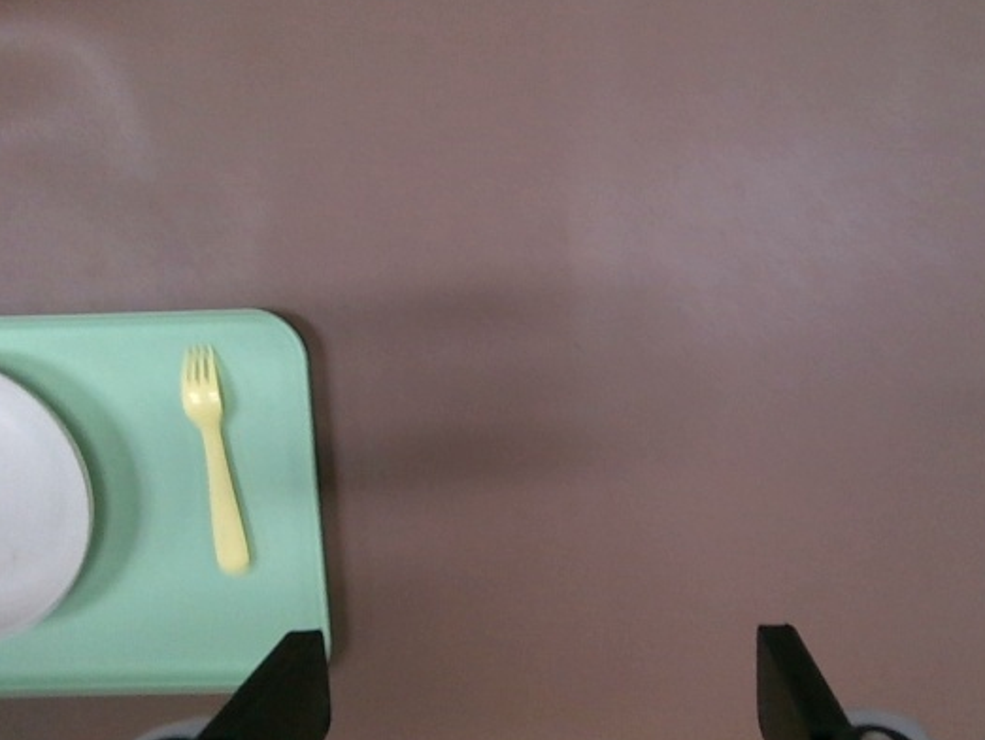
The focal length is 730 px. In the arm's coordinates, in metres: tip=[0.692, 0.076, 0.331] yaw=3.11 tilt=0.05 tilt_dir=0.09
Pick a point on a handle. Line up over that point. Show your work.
Handle: pixel (223, 504)
Where the gripper would land: (594, 400)
Gap right in the picture ≈ -0.256 m
Gap up in the picture ≈ -0.070 m
Picture right, in the arm's axes = (cos(yaw), sin(yaw)) = (cos(3.11), sin(3.11)) = (-1.000, 0.032)
Picture up, in the arm's axes = (-sin(yaw), cos(yaw)) = (-0.032, -1.000)
Move = gap right × picture right + gap up × picture up = -0.256 × (-1.000, 0.032) + (-0.070) × (-0.032, -1.000) = (0.258, 0.062) m
Goal = tip + move = (0.692, 0.076) + (0.258, 0.062) = (0.950, 0.138) m
Length of the move = √(0.258² + 0.062²) = 0.265 m
Lined up before moving (within 0.02 m)? 0.265 ≥ 0.02, so no
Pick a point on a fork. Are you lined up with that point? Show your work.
Fork: pixel (199, 376)
Where the gripper would land: (594, 400)
Gap right in the picture ≈ -0.267 m
Gap up in the picture ≈ 0.019 m
Picture right, in the arm's axes = (cos(yaw), sin(yaw)) = (cos(3.11), sin(3.11)) = (-1.000, 0.032)
Picture up, in the arm's axes = (-sin(yaw), cos(yaw)) = (-0.032, -1.000)
Move = gap right × picture right + gap up × picture up = -0.267 × (-1.000, 0.032) + 0.019 × (-0.032, -1.000) = (0.266, -0.028) m
Goal = tip + move = (0.692, 0.076) + (0.266, -0.028) = (0.958, 0.048) m
Length of the move = √(0.266² + (-0.028)²) = 0.267 m
Lined up (within 0.02 m)? 0.267 ≥ 0.02, so no
